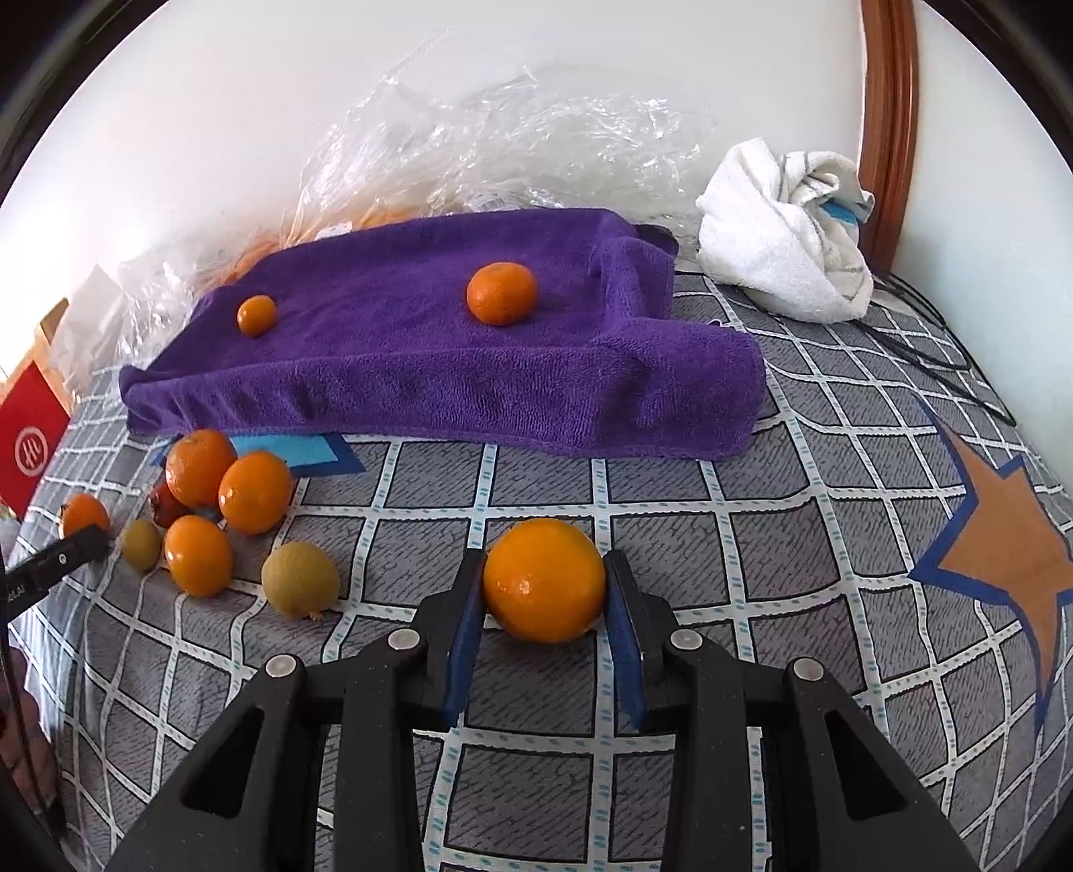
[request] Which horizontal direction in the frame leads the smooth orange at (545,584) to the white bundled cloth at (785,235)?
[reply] Right.
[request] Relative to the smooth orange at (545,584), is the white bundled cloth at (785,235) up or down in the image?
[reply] Up.
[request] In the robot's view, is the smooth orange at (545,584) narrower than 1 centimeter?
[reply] No.
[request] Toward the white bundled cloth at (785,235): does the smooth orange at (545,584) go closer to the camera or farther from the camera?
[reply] Farther.
